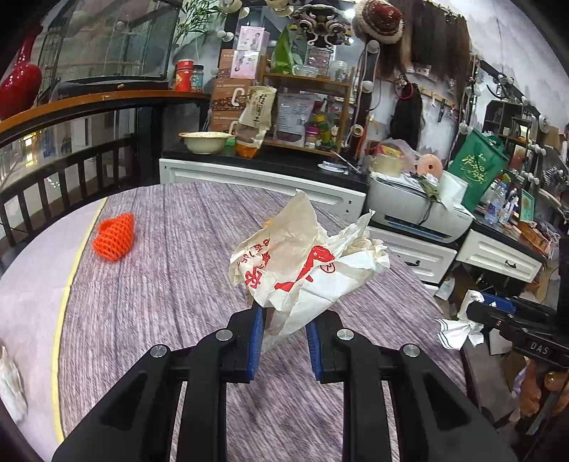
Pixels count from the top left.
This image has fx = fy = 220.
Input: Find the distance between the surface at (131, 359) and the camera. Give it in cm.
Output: Depth: 14.7 cm.
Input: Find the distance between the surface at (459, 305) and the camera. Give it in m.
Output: I'd say 0.908 m.
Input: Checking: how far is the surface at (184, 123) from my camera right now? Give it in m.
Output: Looks like 1.059 m.
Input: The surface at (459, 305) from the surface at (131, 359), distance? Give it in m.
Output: About 1.397 m apart.
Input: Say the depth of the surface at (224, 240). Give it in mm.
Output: Somewhere near 343 mm.
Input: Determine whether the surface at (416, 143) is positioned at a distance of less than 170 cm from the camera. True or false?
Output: True
